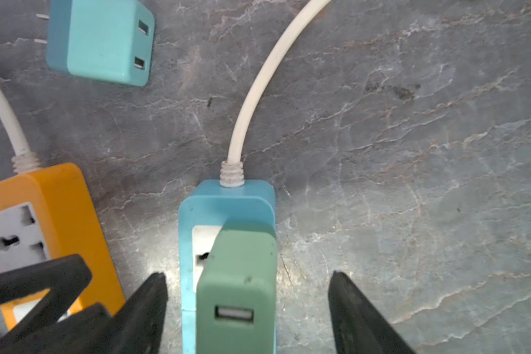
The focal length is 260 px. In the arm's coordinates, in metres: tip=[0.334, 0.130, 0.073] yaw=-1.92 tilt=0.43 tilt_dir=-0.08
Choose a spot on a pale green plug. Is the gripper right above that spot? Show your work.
Pale green plug: pixel (238, 277)
Spot straight below the gripper: (243, 287)
Error right in the picture ≈ -0.001 m
Error up in the picture ≈ 0.011 m
Picture right, in the arm's axes = (cos(yaw), sin(yaw)) = (cos(-1.92), sin(-1.92)) = (-0.342, -0.940)
Picture up, in the arm's axes = (-sin(yaw), cos(yaw)) = (0.940, -0.342)
Move = error right * picture right + error up * picture up = -0.001 * (-0.342, -0.940) + 0.011 * (0.940, -0.342) = (0.011, -0.003) m
Target = tip + move = (0.334, 0.130) + (0.011, -0.003) = (0.345, 0.127) m
Distance to move = sqrt(0.011^2 + (-0.003)^2) = 0.011 m
Lined up (within 0.02 m)? 0.011 < 0.02, so yes
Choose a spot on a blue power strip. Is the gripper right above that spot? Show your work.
Blue power strip: pixel (189, 237)
Spot straight below the gripper: (243, 287)
Error right in the picture ≈ -0.031 m
Error up in the picture ≈ 0.004 m
Picture right, in the arm's axes = (cos(yaw), sin(yaw)) = (cos(-1.92), sin(-1.92)) = (-0.342, -0.940)
Picture up, in the arm's axes = (-sin(yaw), cos(yaw)) = (0.940, -0.342)
Move = error right * picture right + error up * picture up = -0.031 * (-0.342, -0.940) + 0.004 * (0.940, -0.342) = (0.014, 0.028) m
Target = tip + move = (0.334, 0.130) + (0.014, 0.028) = (0.348, 0.158) m
Distance to move = sqrt(0.014^2 + 0.028^2) = 0.031 m
Lined up (within 0.02 m)? 0.031 >= 0.02, so no
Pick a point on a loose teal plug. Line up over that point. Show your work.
Loose teal plug: pixel (103, 36)
Spot straight below the gripper: (243, 287)
Error right in the picture ≈ -0.075 m
Error up in the picture ≈ 0.098 m
Picture right, in the arm's axes = (cos(yaw), sin(yaw)) = (cos(-1.92), sin(-1.92)) = (-0.342, -0.940)
Picture up, in the arm's axes = (-sin(yaw), cos(yaw)) = (0.940, -0.342)
Move = error right * picture right + error up * picture up = -0.075 * (-0.342, -0.940) + 0.098 * (0.940, -0.342) = (0.118, 0.037) m
Target = tip + move = (0.334, 0.130) + (0.118, 0.037) = (0.452, 0.167) m
Distance to move = sqrt(0.118^2 + 0.037^2) = 0.124 m
Lined up before the move (within 0.02 m)? 0.124 >= 0.02, so no
